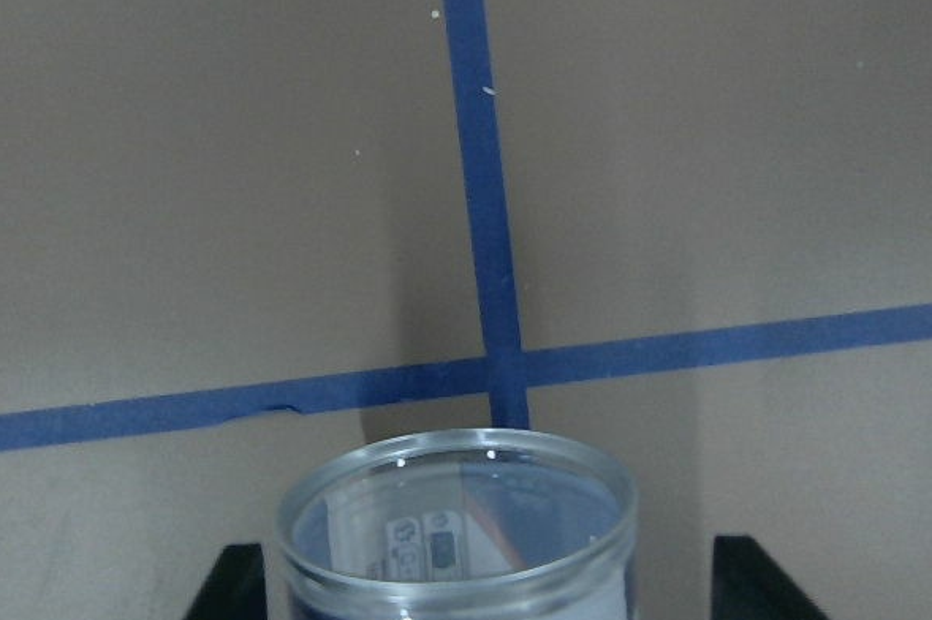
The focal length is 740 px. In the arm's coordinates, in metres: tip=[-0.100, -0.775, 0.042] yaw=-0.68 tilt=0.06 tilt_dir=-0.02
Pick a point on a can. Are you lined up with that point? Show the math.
Can: pixel (459, 549)
Spot straight below the gripper: (483, 556)
Gap right in the image ≈ -0.003 m
Gap up in the image ≈ -0.014 m
Image right, in the arm's axes = (cos(yaw), sin(yaw)) = (cos(-0.68), sin(-0.68)) = (0.778, -0.629)
Image up, in the arm's axes = (-sin(yaw), cos(yaw)) = (0.629, 0.778)
Move = gap right × image right + gap up × image up = -0.003 × (0.778, -0.629) + (-0.014) × (0.629, 0.778) = (-0.011, -0.009) m
New position = tip + move = (-0.100, -0.775) + (-0.011, -0.009) = (-0.111, -0.784) m
Distance to move = √((-0.011)² + (-0.009)²) = 0.014 m
Lined up (within 0.02 m)? 0.014 < 0.02, so yes
